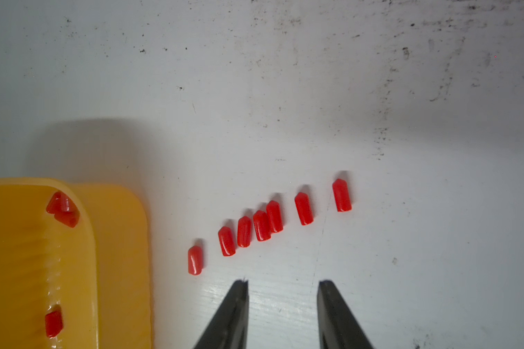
**Question:** How far are the pincers' tips from the shallow yellow-orange plastic tray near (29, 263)? Report lengths in m.
**Answer:** 0.319

